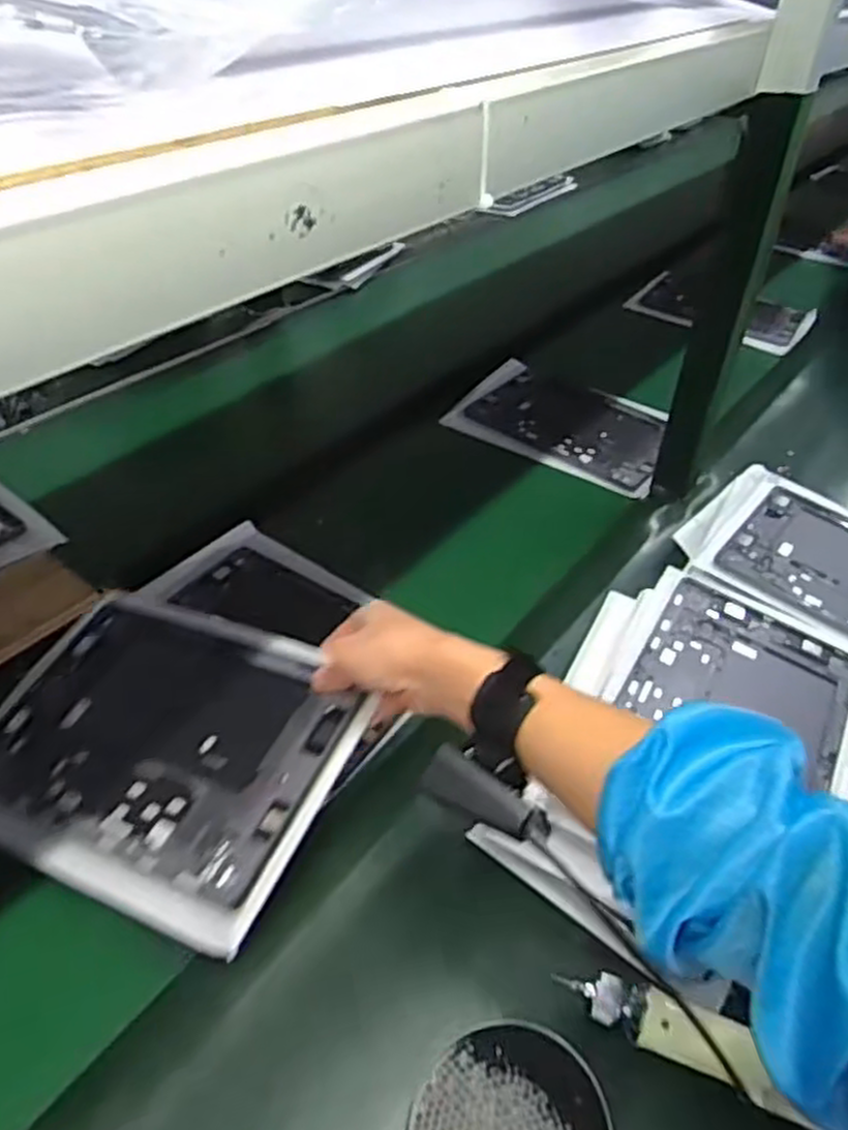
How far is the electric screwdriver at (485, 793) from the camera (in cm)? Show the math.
Edge pixels: (432, 757), (545, 837)
Real size parallel to the image plane ≈ 8.1 cm
Apparent size = √((545 - 432)² + (837 - 757)²) = 138 px
Focal length ≈ 800 px
Depth = focal length × real size / apparent size = 800 × 8.1 / 138 = 47.0 cm
